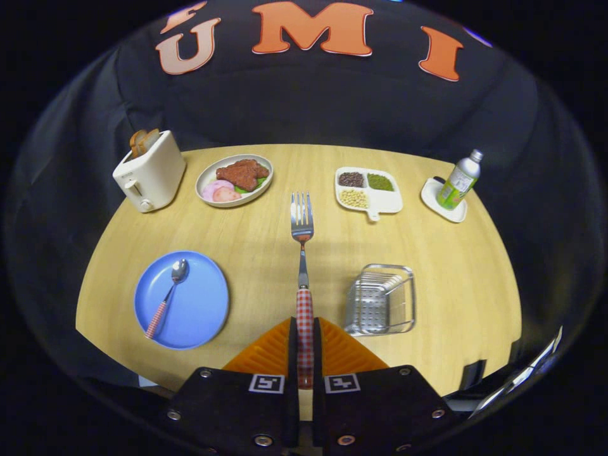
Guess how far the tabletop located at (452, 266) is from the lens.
Somewhere near 33.1 centimeters.

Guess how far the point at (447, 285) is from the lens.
Somewhere near 30.8 centimeters.

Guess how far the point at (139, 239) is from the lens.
Somewhere near 38.7 centimeters.

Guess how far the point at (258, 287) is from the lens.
Somewhere near 32.6 centimeters.

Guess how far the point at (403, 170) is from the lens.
Somewhere near 52.2 centimeters.

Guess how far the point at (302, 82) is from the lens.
Somewhere near 46.5 centimeters.

